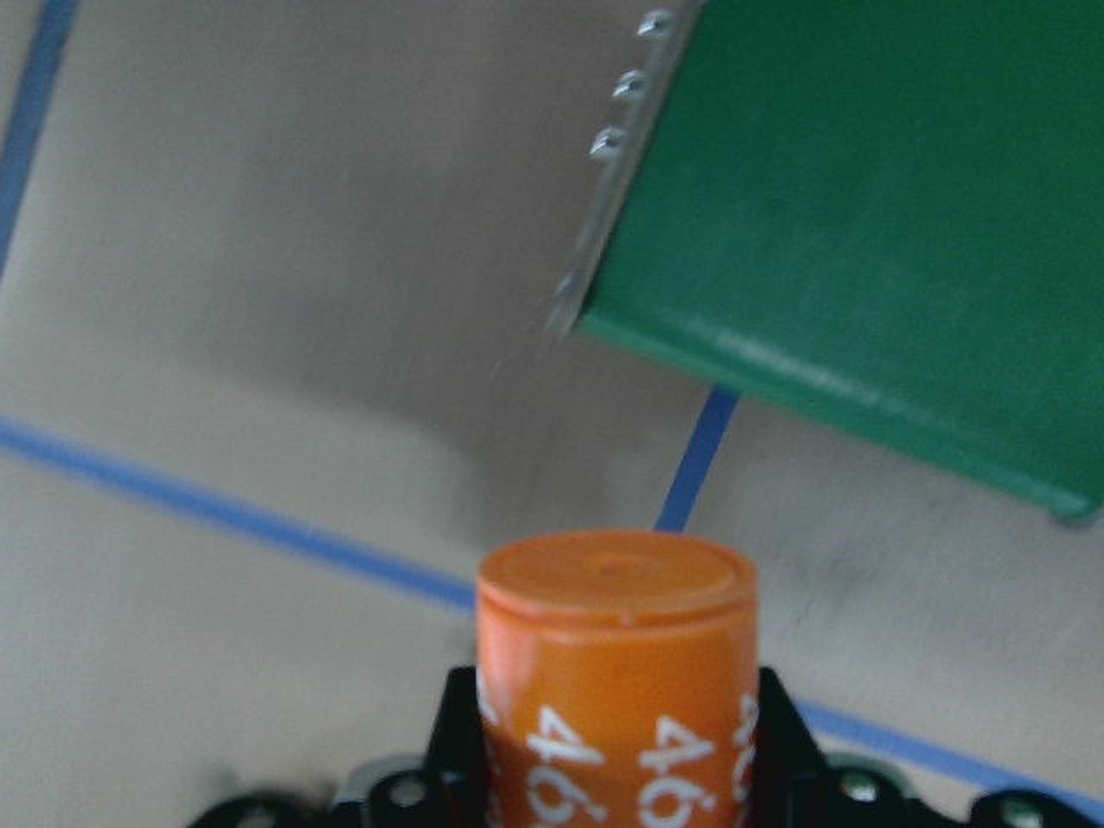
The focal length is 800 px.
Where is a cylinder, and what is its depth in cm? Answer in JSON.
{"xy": [618, 659], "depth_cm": 12.2}
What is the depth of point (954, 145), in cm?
18.9
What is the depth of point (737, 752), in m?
0.132
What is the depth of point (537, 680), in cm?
12.6
